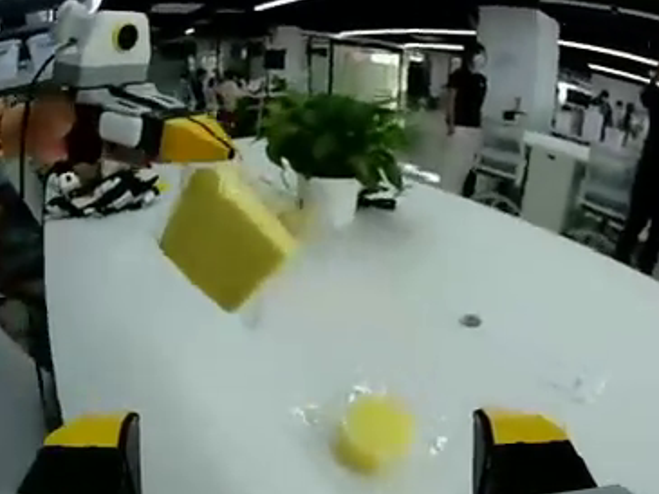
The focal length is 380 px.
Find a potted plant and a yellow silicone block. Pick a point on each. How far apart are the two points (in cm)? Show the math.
Potted plant: pixel (342, 139), depth: about 79.6 cm
Yellow silicone block: pixel (224, 238), depth: about 25.1 cm
Offset in the image plane: about 26.5 cm
Depth offset = 79.6 - 25.1 = 54.5 cm
Total distance = sqrt(offset in the image plane^2 + depth offset^2) = sqrt(26.5^2 + 54.5^2) = 60.6 cm
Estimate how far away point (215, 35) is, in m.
5.33
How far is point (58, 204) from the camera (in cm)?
101.9
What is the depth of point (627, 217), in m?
2.03
